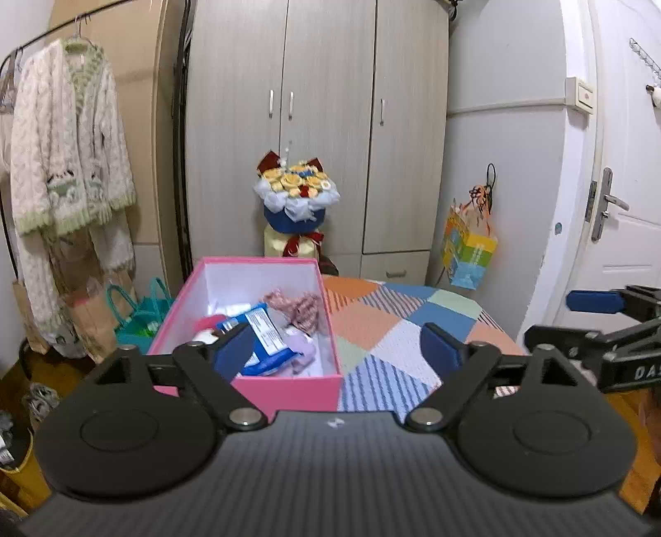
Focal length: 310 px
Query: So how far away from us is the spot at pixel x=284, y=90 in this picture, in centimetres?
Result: 99.6 cm
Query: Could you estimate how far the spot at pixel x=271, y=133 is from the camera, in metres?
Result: 1.047 m
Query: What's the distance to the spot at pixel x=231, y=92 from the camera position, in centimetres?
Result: 95.4 cm
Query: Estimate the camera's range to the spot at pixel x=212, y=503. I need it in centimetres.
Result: 3.5 cm
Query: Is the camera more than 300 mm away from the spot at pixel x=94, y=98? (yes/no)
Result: yes
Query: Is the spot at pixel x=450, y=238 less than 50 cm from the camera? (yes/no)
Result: no
